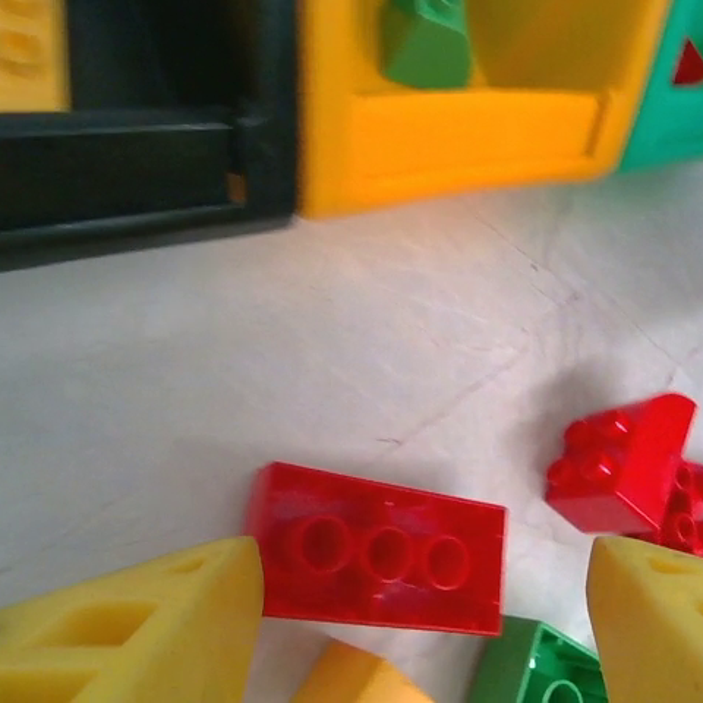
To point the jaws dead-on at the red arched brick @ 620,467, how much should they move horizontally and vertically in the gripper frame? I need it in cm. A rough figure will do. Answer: right: 6, down: 3
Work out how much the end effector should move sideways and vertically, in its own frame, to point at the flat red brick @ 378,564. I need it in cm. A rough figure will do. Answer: left: 1, down: 3
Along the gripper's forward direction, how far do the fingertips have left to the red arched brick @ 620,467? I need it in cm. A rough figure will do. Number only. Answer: 7
